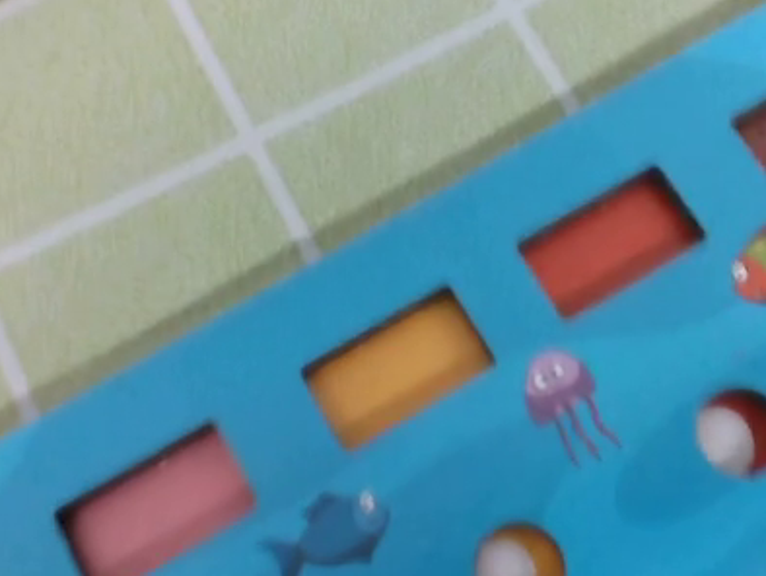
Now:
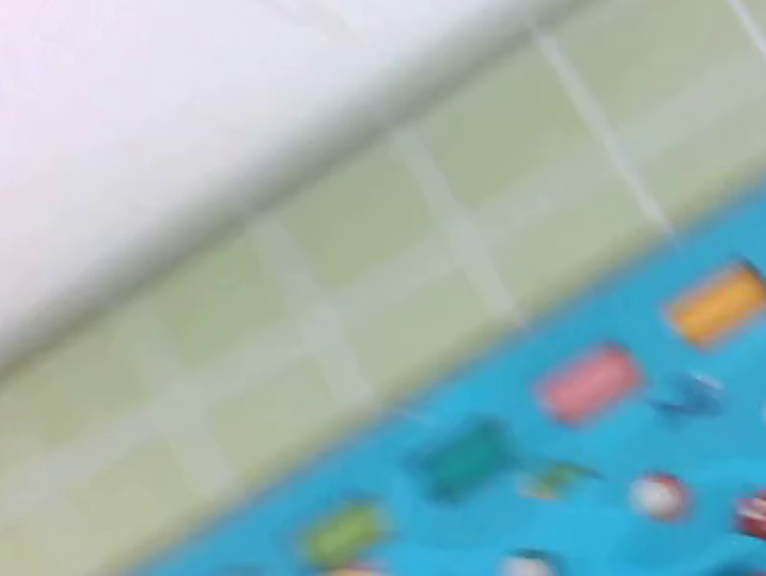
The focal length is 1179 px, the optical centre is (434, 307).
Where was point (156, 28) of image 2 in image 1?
out of view
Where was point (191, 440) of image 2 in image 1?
out of view
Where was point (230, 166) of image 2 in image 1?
out of view
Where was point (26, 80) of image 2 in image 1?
out of view
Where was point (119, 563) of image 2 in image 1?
out of view
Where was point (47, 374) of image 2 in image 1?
out of view
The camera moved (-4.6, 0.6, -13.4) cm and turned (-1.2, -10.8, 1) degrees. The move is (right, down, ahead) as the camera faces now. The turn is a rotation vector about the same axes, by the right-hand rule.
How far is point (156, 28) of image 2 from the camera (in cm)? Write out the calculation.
Match in image 1: out of view, so can't triangulate
Depth: about 29.6 cm
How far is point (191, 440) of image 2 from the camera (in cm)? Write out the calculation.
Match in image 1: out of view, so can't triangulate
Depth: about 35.5 cm
